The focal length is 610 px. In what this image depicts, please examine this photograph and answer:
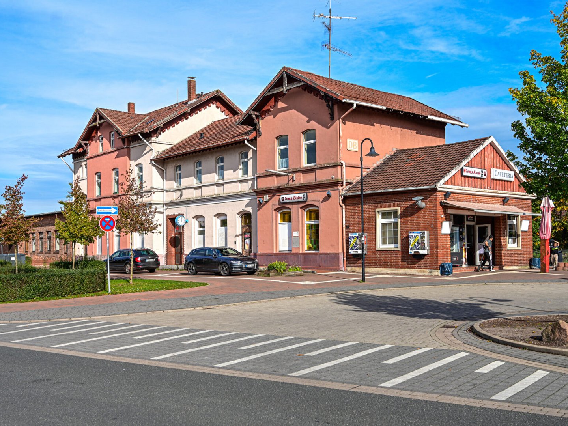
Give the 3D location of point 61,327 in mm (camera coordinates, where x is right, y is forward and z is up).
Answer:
(-4536, 12313, -2342)

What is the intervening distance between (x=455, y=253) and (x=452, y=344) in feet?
59.8

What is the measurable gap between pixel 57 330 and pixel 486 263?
21.4 metres

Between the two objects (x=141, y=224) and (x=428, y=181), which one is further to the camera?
(x=141, y=224)

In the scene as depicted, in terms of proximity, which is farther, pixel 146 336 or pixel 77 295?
pixel 77 295

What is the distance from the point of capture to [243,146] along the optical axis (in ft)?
111

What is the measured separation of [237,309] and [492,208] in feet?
52.2

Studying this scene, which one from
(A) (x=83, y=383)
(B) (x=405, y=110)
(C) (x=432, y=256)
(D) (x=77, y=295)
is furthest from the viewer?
(B) (x=405, y=110)

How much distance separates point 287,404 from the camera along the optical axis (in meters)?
5.97

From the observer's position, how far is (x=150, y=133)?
39.2 metres

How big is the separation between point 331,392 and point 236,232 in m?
28.2

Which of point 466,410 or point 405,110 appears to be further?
point 405,110

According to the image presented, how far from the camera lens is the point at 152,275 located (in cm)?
2968

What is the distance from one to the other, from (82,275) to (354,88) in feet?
62.6

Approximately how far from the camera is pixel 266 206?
31911mm

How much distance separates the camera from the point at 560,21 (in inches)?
451

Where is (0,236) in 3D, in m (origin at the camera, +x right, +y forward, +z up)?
(-11.42, 24.32, -0.96)

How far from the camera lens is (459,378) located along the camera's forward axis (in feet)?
23.3

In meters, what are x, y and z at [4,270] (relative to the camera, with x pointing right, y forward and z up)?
(-10.79, 23.30, -2.21)

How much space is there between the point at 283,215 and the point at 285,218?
198 mm

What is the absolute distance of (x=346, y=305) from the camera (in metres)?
15.3

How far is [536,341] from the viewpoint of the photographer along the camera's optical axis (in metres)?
9.13

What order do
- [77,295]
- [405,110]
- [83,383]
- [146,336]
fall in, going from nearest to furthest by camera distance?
[83,383] → [146,336] → [77,295] → [405,110]
